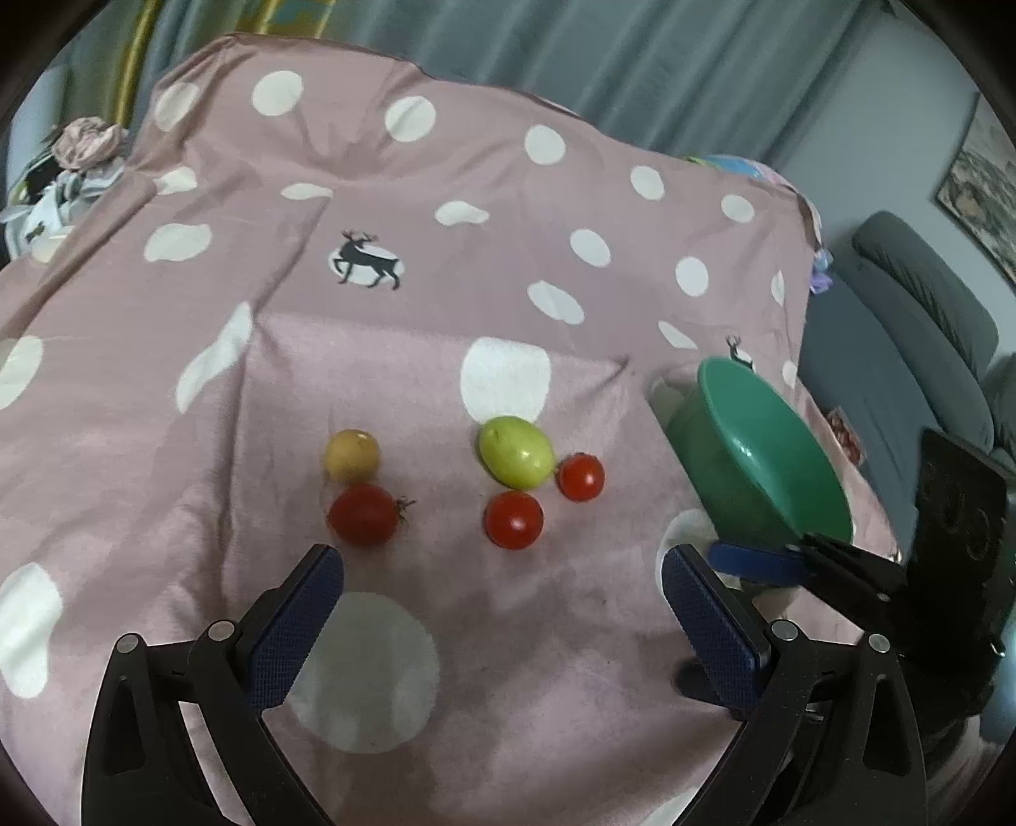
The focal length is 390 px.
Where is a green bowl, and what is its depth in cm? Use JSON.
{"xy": [760, 454], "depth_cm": 34.9}
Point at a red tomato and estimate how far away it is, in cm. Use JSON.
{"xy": [513, 517], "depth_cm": 18.6}
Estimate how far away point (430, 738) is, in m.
0.121
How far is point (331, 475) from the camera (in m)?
0.172
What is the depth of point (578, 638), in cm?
17.5
